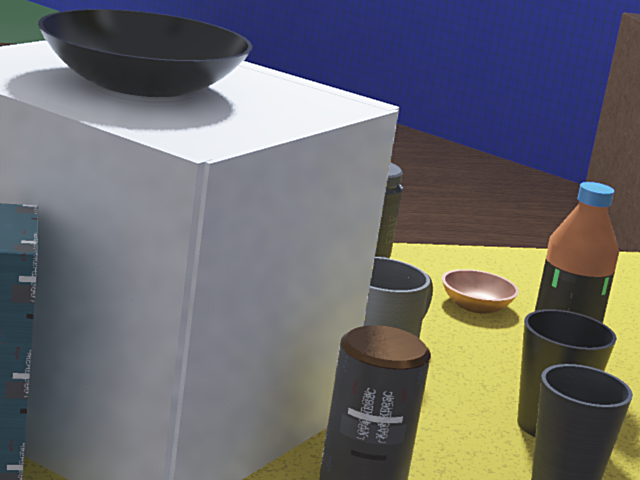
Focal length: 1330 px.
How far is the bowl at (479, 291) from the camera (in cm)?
133.0
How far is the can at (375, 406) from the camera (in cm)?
95.6
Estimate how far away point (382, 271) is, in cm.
122.8
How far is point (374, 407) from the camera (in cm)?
93.8
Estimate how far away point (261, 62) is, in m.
5.57
